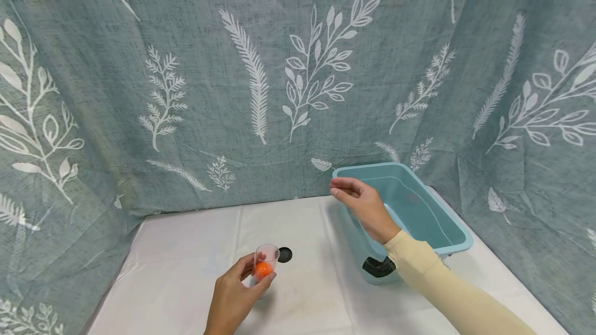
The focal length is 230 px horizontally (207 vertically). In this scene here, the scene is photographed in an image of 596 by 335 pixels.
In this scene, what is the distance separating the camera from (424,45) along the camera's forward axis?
0.528 metres

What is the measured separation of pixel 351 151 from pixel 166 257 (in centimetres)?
60.9

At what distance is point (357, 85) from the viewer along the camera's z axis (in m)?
0.565

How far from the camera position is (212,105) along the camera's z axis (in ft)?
1.726

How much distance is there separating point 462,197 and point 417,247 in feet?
1.514

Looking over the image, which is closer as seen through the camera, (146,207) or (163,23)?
(163,23)

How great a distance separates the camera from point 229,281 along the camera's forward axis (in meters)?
0.393

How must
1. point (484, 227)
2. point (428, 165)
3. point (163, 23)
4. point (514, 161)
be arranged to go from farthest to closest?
point (428, 165)
point (484, 227)
point (514, 161)
point (163, 23)

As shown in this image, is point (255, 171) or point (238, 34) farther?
point (255, 171)

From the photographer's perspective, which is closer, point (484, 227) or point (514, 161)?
point (514, 161)

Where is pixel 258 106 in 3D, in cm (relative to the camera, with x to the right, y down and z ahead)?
(-11.7, -15.6, 54.1)

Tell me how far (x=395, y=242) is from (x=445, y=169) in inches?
20.95

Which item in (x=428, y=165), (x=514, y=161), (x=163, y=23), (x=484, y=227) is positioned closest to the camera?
(x=163, y=23)

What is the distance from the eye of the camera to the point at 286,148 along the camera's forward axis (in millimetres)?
641

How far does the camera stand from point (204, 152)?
23.62 inches

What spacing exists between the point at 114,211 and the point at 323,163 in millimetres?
551

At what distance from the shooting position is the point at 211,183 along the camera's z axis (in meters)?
0.672

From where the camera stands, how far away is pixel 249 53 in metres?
0.469

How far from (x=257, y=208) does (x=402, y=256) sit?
0.510 meters

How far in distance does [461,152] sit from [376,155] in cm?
25.9

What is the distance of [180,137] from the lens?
569 millimetres

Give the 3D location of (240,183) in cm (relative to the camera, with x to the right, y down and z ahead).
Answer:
(-20.3, 5.5, 69.0)

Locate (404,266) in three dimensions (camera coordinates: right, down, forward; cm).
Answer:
(15.5, 17.8, 36.8)
